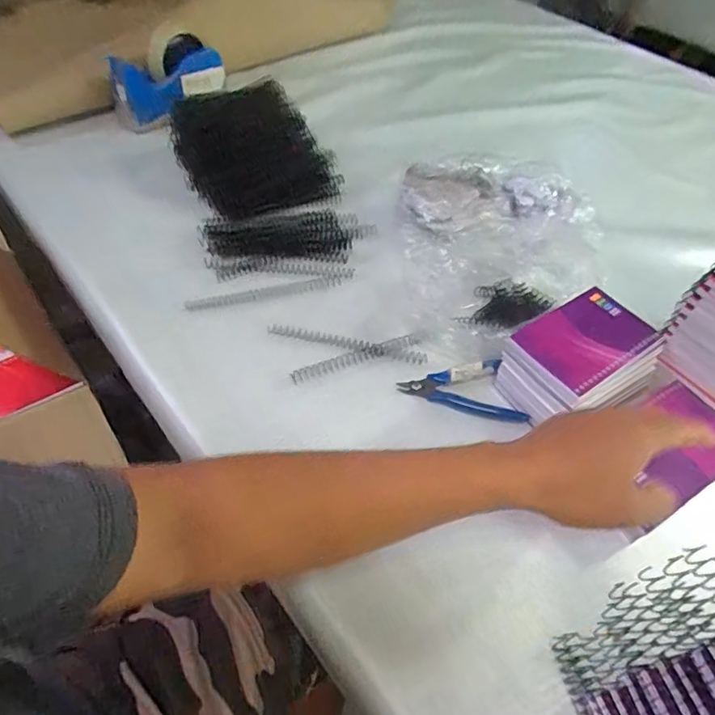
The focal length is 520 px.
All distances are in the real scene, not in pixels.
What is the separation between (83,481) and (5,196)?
655 millimetres

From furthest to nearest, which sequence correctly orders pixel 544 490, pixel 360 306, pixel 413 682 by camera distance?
1. pixel 360 306
2. pixel 413 682
3. pixel 544 490

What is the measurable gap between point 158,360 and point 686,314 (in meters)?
0.495

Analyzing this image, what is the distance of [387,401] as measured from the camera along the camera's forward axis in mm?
476

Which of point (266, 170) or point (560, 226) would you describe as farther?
point (266, 170)

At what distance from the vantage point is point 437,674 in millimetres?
343

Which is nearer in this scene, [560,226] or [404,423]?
[404,423]

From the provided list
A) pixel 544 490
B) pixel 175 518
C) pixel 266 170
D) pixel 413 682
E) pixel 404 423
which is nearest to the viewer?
pixel 175 518

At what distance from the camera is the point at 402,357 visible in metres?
0.516

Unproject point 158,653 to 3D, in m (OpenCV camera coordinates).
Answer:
(-0.164, 0.245, 0.428)

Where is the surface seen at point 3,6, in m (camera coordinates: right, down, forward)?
(-0.601, -0.596, 0.881)

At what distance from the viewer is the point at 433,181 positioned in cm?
60.7

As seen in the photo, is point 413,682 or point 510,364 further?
point 510,364

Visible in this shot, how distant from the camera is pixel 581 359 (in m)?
0.458

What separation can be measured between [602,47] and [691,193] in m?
0.439

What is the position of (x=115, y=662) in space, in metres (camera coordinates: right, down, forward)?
(-0.193, 0.242, 0.413)

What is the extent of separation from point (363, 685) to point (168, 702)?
6.99 inches

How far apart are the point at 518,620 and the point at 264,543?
19.8 cm

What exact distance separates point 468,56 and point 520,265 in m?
0.657

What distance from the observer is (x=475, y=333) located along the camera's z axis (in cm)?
52.5

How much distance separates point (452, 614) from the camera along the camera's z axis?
1.200 feet

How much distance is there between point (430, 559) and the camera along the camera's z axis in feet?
1.263

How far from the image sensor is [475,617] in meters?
0.366
